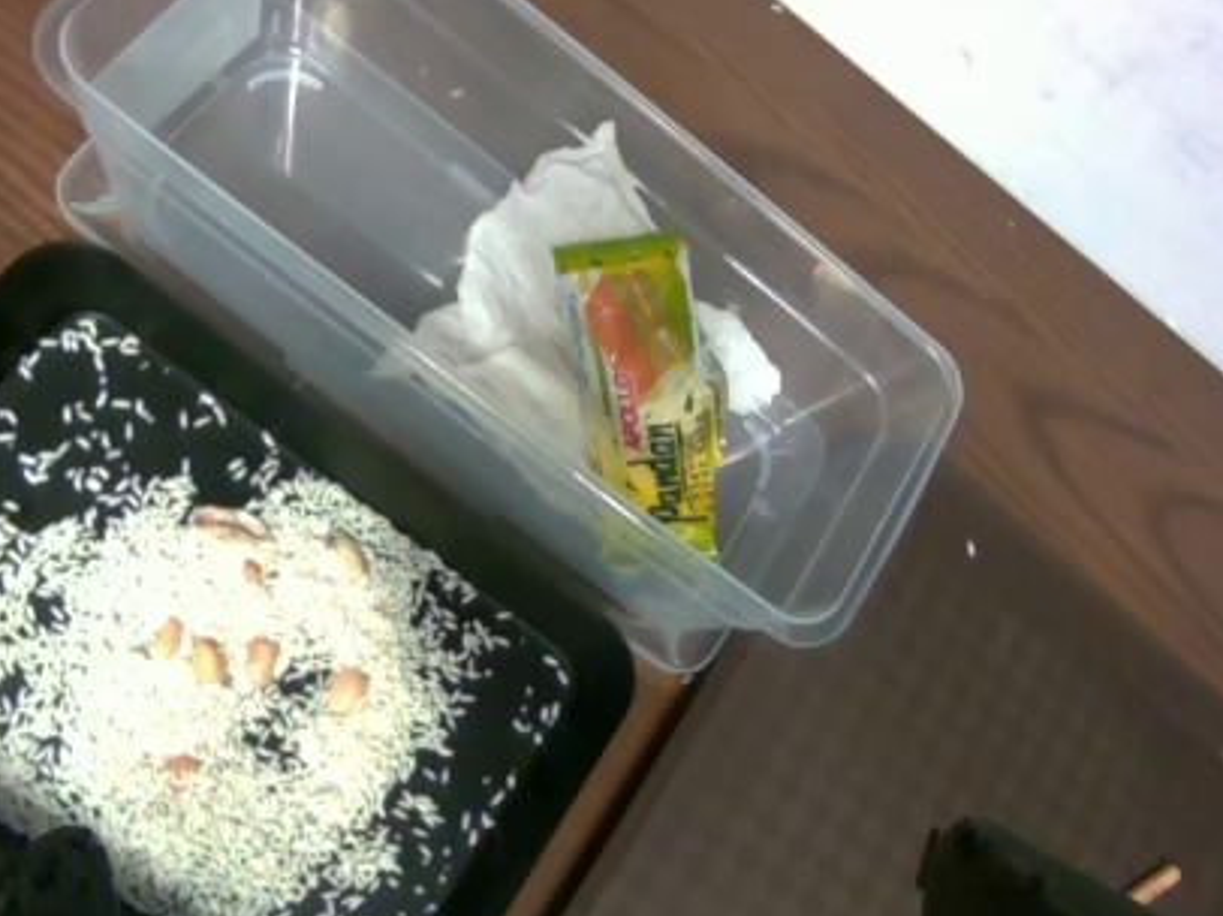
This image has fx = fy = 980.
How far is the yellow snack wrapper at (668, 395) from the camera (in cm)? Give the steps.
Real size ≈ 5.5 cm
Edge pixels: (587, 410), (723, 386)
Size in pixels = √((723 - 587)² + (410 - 386)²) = 138 px
Depth = focal length · real size / size in pixels = 980 · 5.5 / 138 = 39.1 cm
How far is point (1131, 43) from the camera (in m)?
0.442
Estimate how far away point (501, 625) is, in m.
0.401
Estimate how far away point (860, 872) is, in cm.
42.5
